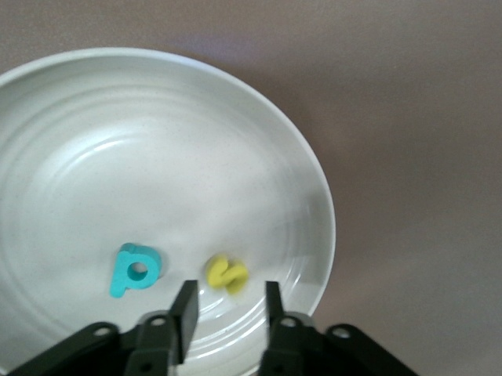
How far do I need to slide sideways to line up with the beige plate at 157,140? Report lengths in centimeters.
left by 3.7 cm
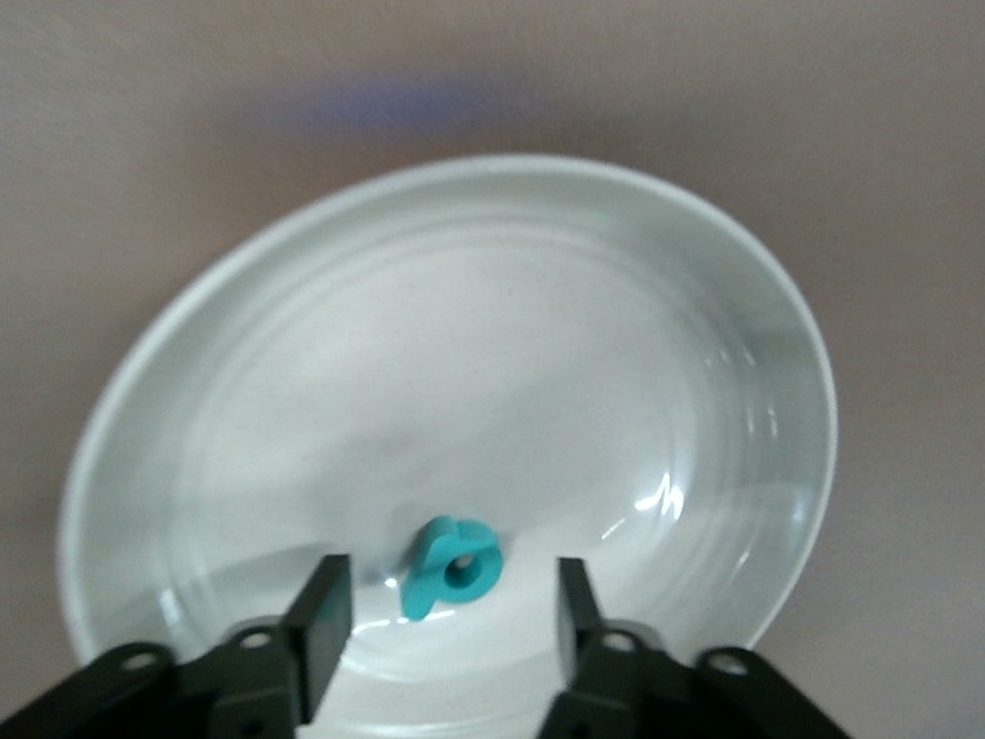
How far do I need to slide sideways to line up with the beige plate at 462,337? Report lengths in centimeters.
right by 0.2 cm
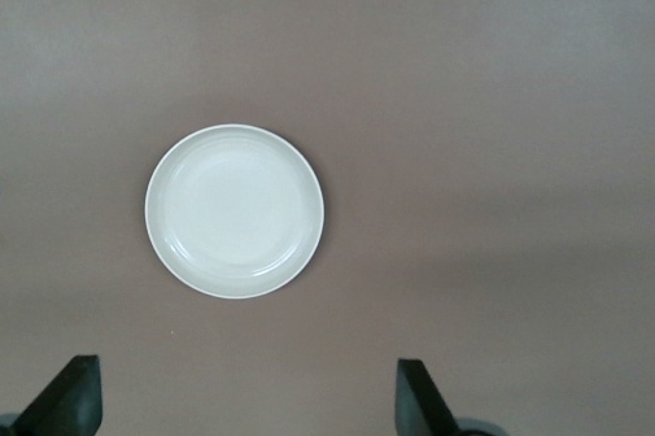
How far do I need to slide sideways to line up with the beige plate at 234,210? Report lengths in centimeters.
left by 4.4 cm
